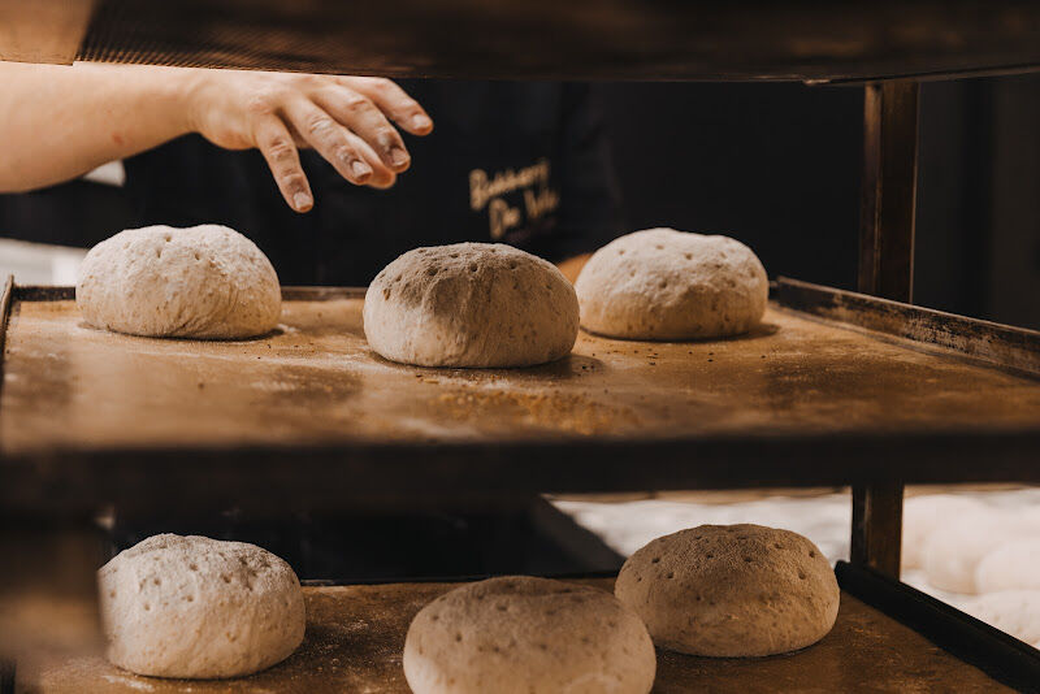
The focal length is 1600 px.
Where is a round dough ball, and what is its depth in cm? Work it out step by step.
Position in the image: (731, 591)
Edges: (616, 586), (837, 597)
Size in pixels = √((837 − 616)² + (597 − 586)²) = 221 px
True size ≈ 16.5 cm
Depth = focal length × true size ÷ size in pixels = 1600 × 16.5 ÷ 221 = 119.5 cm
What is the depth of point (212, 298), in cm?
123.4
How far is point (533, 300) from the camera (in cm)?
119.0
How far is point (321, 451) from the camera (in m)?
0.856
